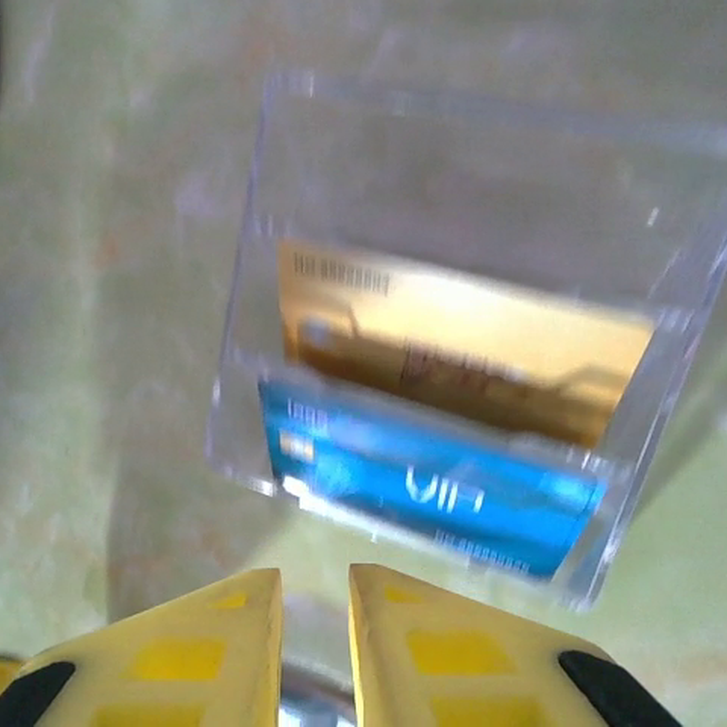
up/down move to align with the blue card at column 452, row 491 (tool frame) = down: 0.9 in
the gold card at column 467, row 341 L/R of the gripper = right
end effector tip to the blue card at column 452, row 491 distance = 2.9 in
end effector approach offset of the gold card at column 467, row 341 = 2.3 in
